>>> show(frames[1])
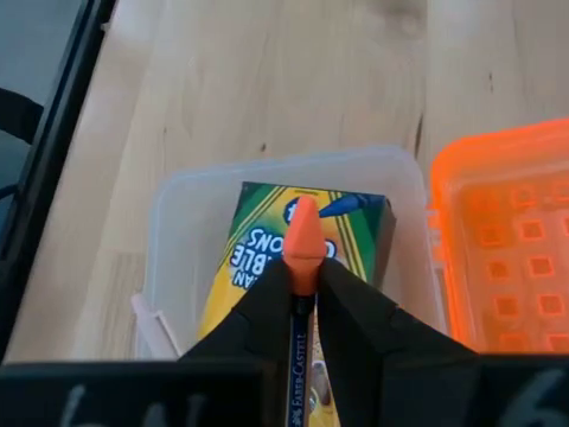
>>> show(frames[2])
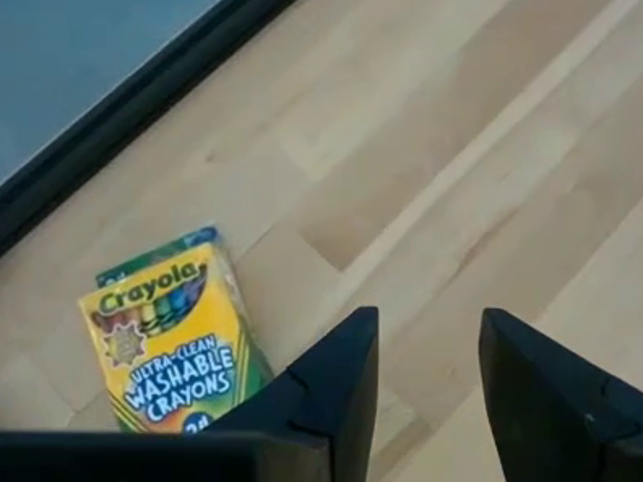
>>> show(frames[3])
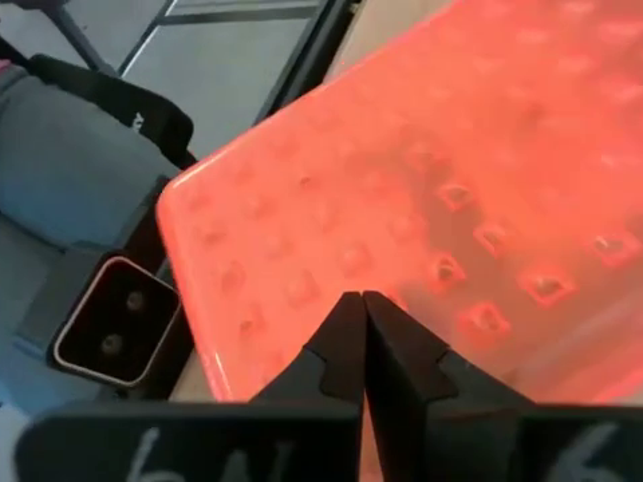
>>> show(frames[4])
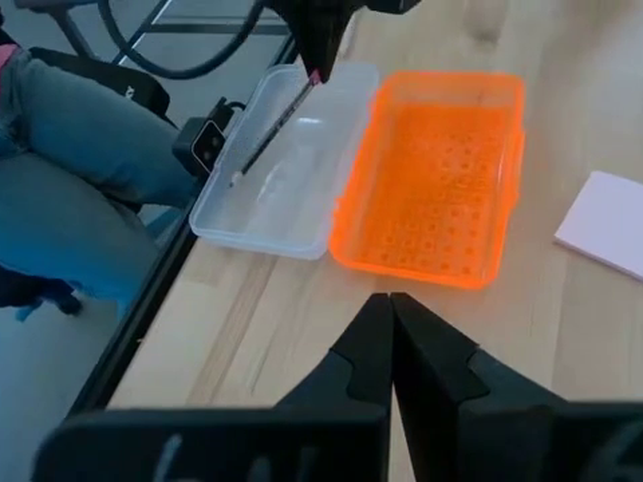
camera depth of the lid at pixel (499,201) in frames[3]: 0.138 m
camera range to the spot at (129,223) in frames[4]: 0.835 m
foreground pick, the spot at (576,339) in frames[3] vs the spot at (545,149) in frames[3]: the spot at (576,339) in frames[3]
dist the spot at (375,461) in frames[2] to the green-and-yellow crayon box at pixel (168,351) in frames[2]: 0.117 m
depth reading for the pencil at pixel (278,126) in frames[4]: 0.480 m
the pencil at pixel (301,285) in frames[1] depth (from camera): 0.096 m
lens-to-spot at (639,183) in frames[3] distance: 0.127 m
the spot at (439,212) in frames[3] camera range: 0.142 m
